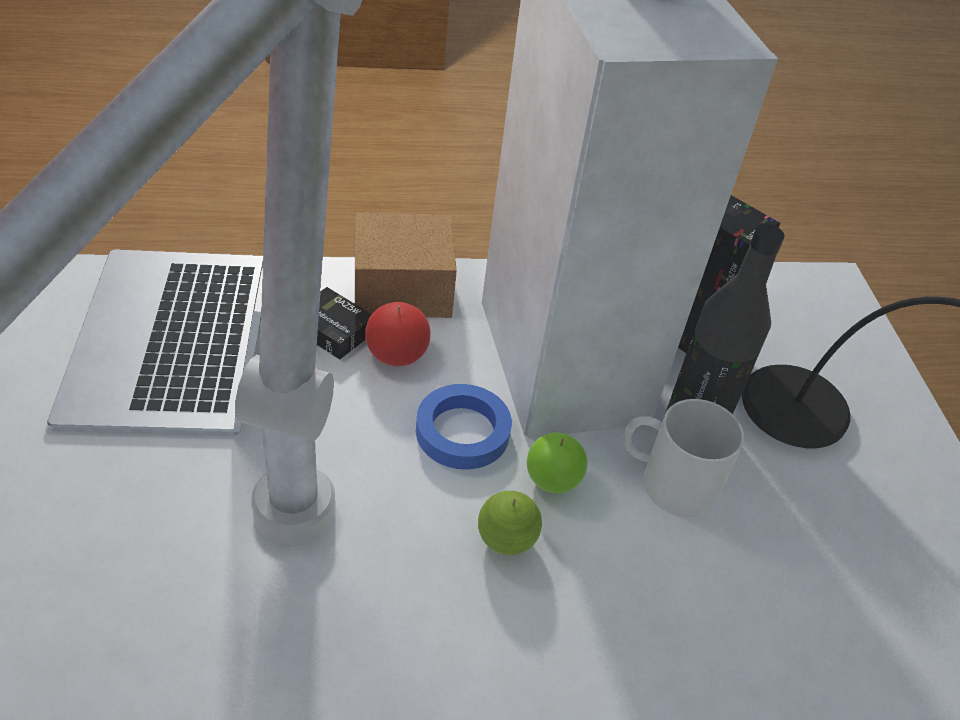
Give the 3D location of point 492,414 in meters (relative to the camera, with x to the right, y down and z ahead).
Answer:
(0.015, 0.066, 1.123)

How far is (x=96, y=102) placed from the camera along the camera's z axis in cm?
276.2

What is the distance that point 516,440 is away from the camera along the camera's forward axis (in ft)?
3.676

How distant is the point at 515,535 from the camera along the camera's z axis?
3.167ft

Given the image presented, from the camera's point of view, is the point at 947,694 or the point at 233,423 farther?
the point at 233,423

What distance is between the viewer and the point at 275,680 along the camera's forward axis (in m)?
0.885

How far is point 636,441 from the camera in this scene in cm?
113.7

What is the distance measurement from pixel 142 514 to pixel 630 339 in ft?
1.843

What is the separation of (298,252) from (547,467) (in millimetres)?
395

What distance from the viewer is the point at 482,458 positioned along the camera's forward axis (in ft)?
3.526

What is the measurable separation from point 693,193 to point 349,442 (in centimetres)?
48.2

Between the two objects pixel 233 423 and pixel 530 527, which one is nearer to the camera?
pixel 530 527

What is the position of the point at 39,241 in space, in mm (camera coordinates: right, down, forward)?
(-278, -75, 590)

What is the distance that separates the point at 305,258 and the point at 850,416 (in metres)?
0.750

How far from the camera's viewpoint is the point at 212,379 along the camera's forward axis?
112.5cm

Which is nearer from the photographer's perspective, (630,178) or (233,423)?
(630,178)

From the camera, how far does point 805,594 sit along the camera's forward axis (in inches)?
39.68

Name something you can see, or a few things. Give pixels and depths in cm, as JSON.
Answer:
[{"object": "mug", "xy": [680, 470], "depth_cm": 101.6}, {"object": "box", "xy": [405, 262], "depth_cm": 120.1}]
